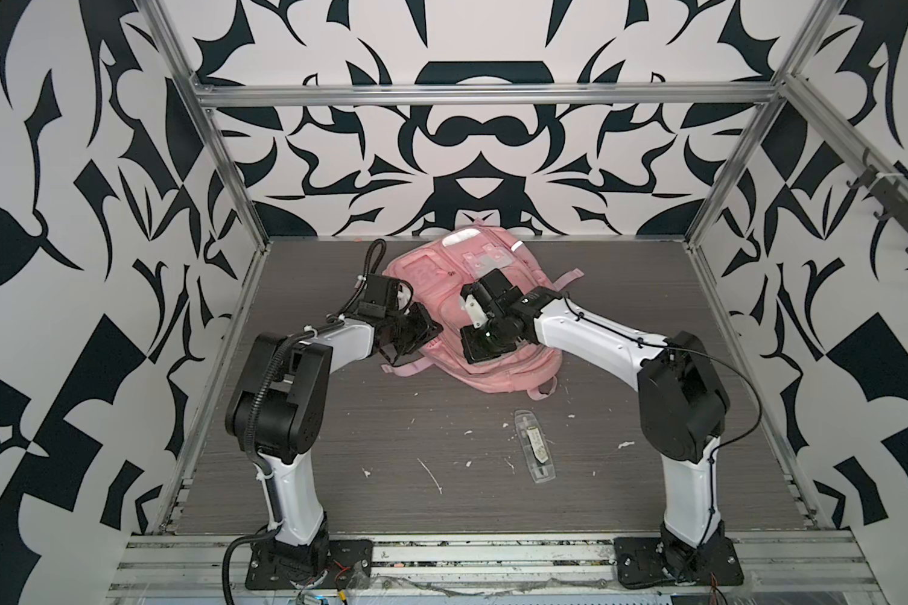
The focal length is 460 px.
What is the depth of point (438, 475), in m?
0.86
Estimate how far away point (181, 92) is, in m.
0.93
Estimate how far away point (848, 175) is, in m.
0.77
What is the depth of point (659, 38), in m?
0.89
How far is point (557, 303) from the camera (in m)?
0.67
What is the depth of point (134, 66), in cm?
80.8
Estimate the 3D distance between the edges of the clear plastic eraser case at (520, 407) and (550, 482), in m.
0.15
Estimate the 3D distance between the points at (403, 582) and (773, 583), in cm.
59.7
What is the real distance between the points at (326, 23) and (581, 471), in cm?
96.9
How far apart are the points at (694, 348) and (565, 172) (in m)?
0.69
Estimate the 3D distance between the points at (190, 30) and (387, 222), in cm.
58.3
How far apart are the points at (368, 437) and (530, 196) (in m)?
0.71
